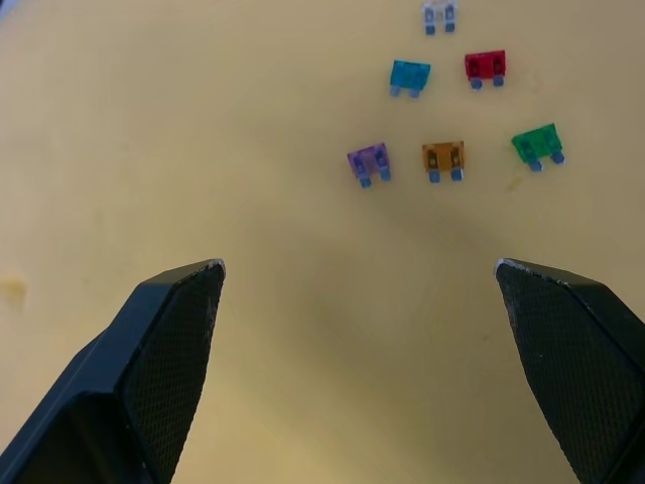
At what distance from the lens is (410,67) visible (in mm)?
194

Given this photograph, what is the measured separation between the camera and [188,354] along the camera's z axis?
0.08 meters

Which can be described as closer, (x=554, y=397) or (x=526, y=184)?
(x=554, y=397)

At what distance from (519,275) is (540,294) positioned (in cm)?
1.0

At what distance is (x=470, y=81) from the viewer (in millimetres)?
190

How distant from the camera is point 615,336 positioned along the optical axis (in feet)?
0.21

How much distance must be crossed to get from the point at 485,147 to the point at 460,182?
2.1 cm

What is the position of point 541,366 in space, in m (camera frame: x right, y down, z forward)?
(0.047, 0.027, 0.084)

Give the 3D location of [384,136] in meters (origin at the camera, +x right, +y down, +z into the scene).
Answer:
(0.030, -0.050, 0.193)

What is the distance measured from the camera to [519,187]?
0.561ft

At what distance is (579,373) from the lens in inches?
2.78

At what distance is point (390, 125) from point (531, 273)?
12.4cm

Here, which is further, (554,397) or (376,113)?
(376,113)

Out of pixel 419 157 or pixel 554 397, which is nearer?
pixel 554 397

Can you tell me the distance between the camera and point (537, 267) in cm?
8.9

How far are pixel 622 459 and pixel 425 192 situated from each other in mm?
131

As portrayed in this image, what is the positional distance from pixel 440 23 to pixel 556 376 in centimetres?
18.7

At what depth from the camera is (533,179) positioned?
170 millimetres

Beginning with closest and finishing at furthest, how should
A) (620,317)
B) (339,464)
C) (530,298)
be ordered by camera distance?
1. (620,317)
2. (530,298)
3. (339,464)

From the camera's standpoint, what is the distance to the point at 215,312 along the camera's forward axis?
0.10 meters

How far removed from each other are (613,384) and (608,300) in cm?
1.5

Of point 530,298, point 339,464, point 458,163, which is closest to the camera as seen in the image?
point 530,298

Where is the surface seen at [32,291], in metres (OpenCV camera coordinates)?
(-0.156, 0.028, 0.211)
